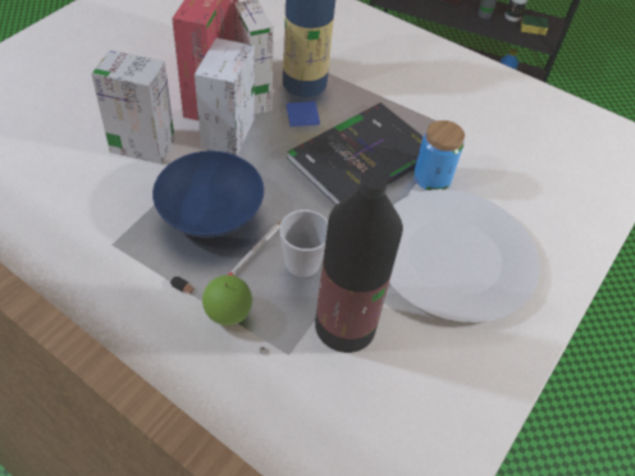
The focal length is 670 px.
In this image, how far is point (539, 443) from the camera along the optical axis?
1.83 meters

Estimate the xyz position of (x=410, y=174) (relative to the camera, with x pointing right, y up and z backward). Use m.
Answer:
(0.159, 0.110, -1.164)

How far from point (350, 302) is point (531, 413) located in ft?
4.03

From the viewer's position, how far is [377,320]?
912 millimetres

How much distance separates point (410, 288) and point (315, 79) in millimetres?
460

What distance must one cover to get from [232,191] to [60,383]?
2.410 feet

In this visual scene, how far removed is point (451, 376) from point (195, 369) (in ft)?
1.15

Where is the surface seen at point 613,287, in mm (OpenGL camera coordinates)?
(920, -151, -2155)

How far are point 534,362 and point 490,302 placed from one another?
0.10 metres

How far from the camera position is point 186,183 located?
1.10 metres

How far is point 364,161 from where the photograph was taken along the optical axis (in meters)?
1.15

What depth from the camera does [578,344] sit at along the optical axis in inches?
79.53

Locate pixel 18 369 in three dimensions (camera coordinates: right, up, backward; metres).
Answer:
(-0.207, -0.091, -0.460)

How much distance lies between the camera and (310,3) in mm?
1106

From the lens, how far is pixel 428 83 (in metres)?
1.32

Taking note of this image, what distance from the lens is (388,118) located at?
1.22 meters

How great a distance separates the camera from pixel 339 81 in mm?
1304
